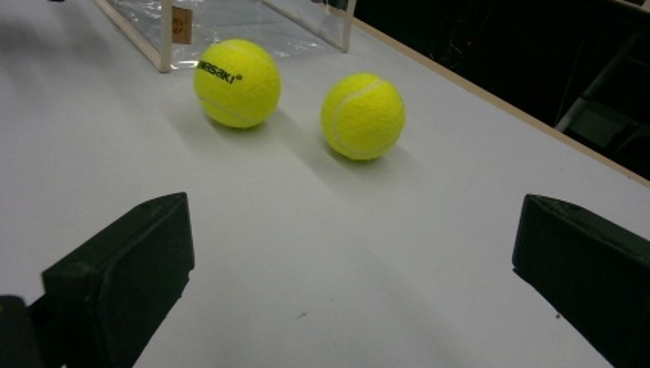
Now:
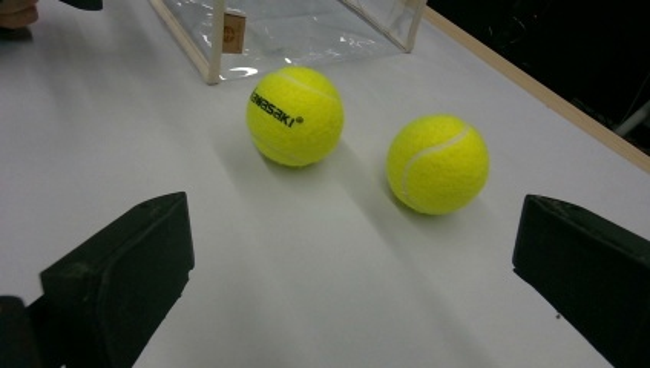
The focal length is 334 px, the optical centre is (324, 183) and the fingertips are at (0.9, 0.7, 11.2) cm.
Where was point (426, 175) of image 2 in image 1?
[350, 117]
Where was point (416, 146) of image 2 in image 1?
[340, 95]
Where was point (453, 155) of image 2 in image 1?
[370, 98]
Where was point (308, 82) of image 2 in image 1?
[246, 47]
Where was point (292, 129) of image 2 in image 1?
[233, 85]
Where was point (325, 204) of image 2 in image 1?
[269, 157]
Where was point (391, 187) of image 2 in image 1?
[326, 140]
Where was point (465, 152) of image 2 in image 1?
[380, 95]
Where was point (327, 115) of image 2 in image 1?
[263, 74]
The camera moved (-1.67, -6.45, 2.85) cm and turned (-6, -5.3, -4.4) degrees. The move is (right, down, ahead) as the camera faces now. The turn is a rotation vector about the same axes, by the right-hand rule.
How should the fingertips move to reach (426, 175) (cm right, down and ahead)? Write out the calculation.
Same point in image 1: (350, 117)
Lens distortion: small
With the camera's turn undone = (350, 117) rotated by (6, 5.3, 4.4) degrees = (389, 82)
Disparity in y = 82 − 175 = -93 px
Pixels from centre = 82 − 183 = -101 px
Depth = (focal length × move down − pixels from centre × move ahead) ÷ disparity = (334 × (-6.45) − (-101) × 2.85) ÷ (-93) = (-2154.3 − (-287.85)) ÷ (-93) = -1866.45 ÷ (-93) = 20.1 cm
Right of the camera = (x − centre x) × depth ÷ focal length = (426 − 324) × 20.1 ÷ 334 = 6.1 cm
Down from the camera = (y − centre y) × depth ÷ focal length = (175 − 183) × 20.1 ÷ 334 = -0.5 cm
Offset = (right, down, depth) − fingertips = (6.1, -0.5, 20.1) − (0.9, 0.7, 11.2) = (5.2, -1.2, 8.9) cm
Between the fingers? no
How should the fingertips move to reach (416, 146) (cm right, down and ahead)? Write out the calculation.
Same point in image 1: (340, 95)
Lens distortion: small
With the camera's turn undone = (340, 95) rotated by (6, 5.3, 4.4) degrees = (381, 58)
Disparity in y = 58 − 146 = -88 px
Pixels from centre = 58 − 183 = -125 px
Depth = (focal length × move down − pixels from centre × move ahead) ÷ disparity = (334 × (-6.45) − (-125) × 2.85) ÷ (-88) = (-2154.3 − (-356.25)) ÷ (-88) = -1798.05 ÷ (-88) = 20.4 cm
Right of the camera = (x − centre x) × depth ÷ focal length = (416 − 324) × 20.4 ÷ 334 = 5.6 cm
Down from the camera = (y − centre y) × depth ÷ focal length = (146 − 183) × 20.4 ÷ 334 = -2.3 cm
Offset = (right, down, depth) − fingertips = (5.6, -2.3, 20.4) − (0.9, 0.7, 11.2) = (4.7, -3.0, 9.2) cm
Between the fingers? no
